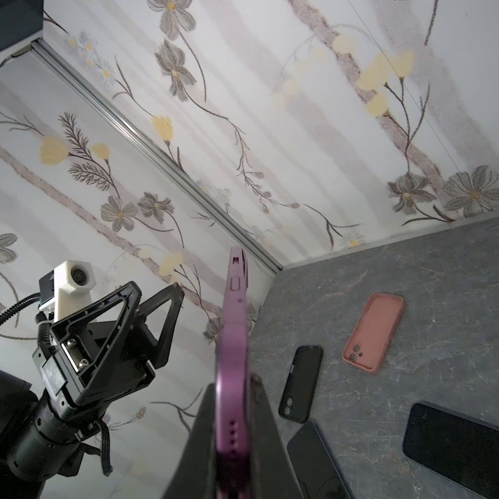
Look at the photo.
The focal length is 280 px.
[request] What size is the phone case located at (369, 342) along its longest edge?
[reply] 5.9 inches
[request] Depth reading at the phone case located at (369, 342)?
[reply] 21.2 inches
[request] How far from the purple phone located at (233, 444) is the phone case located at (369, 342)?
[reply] 21.9 inches
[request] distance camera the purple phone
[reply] 2.6 inches
